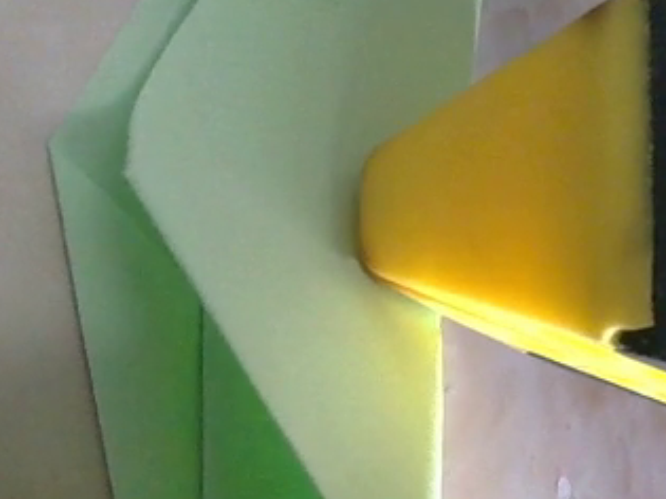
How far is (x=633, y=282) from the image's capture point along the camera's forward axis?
0.076 m

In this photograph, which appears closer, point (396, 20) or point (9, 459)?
point (9, 459)

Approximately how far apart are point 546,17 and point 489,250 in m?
0.112

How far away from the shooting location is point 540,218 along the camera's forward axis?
0.273 feet

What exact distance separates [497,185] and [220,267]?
30 mm

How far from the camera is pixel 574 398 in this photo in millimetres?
180

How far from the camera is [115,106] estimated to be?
0.280 feet

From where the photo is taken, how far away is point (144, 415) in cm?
8.4

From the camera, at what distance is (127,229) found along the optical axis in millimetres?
85

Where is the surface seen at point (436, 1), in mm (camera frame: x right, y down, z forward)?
(17, -40, 139)

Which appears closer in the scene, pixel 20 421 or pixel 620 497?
pixel 20 421

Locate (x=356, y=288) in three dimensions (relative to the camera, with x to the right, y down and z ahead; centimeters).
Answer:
(0.3, 0.5, 10.5)

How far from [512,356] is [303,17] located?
0.255ft

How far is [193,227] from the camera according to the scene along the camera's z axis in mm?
87

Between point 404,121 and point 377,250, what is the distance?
0.104ft

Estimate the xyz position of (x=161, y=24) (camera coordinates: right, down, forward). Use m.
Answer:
(-0.018, -0.023, 0.092)

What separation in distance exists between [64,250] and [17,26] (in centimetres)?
2.0

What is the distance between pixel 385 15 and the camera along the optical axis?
0.411 ft

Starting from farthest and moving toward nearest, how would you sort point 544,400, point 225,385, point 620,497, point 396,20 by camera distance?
point 620,497 > point 544,400 > point 396,20 > point 225,385

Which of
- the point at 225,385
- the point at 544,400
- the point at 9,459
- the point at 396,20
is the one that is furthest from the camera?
the point at 544,400

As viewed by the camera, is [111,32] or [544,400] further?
[544,400]

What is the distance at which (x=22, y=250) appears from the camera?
0.075 metres
